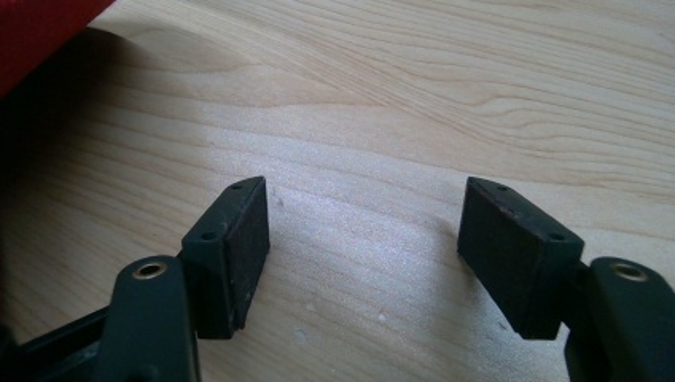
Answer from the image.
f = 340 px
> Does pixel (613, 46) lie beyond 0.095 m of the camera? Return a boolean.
true
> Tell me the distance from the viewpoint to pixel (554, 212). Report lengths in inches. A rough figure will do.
Its depth is about 4 in.
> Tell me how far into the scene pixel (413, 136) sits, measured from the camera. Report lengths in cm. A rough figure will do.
I'd say 12 cm.
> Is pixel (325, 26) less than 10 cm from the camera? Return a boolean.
false
